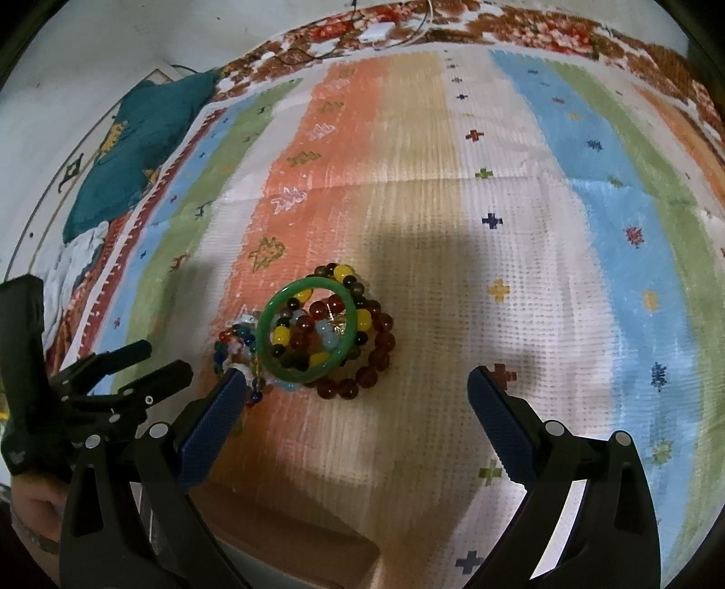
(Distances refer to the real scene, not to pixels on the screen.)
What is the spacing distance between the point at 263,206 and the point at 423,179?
16.9 cm

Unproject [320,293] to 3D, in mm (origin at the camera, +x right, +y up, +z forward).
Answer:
(-31, 3, 209)

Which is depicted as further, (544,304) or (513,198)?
(513,198)

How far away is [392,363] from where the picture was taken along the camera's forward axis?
0.563ft

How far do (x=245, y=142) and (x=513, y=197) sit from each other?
1.310ft

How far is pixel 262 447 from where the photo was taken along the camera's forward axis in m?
0.17

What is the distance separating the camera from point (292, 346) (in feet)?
0.58

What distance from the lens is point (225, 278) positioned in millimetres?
246

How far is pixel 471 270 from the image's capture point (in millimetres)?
182

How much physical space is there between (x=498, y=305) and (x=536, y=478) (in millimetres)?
131

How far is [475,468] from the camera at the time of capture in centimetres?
12.6

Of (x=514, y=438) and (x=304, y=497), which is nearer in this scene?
(x=514, y=438)

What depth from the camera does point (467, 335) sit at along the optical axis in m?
0.17

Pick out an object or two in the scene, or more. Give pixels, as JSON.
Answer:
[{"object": "green bangle", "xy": [305, 334]}]

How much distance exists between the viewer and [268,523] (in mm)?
140

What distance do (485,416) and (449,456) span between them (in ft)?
0.21

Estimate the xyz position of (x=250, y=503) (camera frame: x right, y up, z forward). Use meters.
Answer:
(-0.081, -0.151, 0.150)
